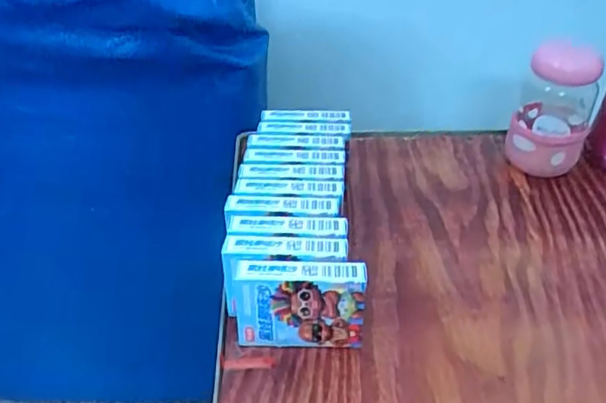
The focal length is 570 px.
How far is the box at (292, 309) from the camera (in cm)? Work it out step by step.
Opposite edges: (235, 303), (365, 305)
True size ~ 9.5 cm
Size in the image = sqrt((365 - 235)**2 + (305 - 303)**2) = 130 px
Distance from the camera = focal length * true size / size in the image = 570 * 9.5 / 130 = 41.7 cm
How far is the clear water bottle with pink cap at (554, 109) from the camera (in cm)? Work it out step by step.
Opposite edges: (572, 44), (535, 176)
True size ~ 14.0 cm
Size in the image = sqrt((572 - 535)**2 + (176 - 44)**2) = 137 px
Distance from the camera = focal length * true size / size in the image = 570 * 14.0 / 137 = 58.2 cm
